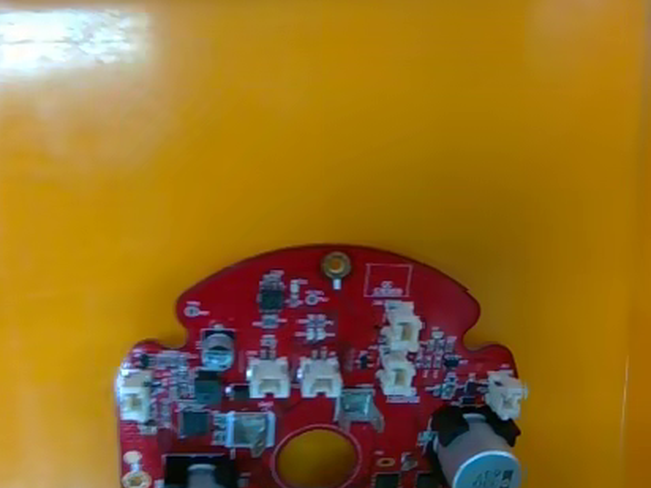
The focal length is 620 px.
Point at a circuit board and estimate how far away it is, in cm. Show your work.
Position in the image: (375, 351)
Opposite edges: (120, 417), (483, 402)
Apparent span = sqrt((483 - 120)^2 + (417 - 402)^2) = 363 px
Actual span ≈ 8.2 cm
Distance = focal length * actual span / apparent span = 620 * 8.2 / 363 = 14.0 cm
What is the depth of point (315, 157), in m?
0.136
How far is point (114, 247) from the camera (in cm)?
13.6
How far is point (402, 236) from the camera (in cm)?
14.3
